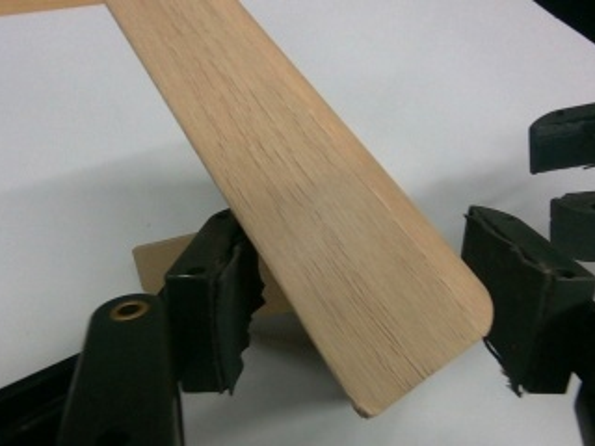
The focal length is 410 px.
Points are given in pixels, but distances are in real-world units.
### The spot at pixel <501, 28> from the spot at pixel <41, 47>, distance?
approx. 0.386 metres

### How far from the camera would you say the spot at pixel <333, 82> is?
approx. 0.288 metres

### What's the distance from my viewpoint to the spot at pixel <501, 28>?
approx. 0.380 metres

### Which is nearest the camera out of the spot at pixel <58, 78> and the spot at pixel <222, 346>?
the spot at pixel <222, 346>

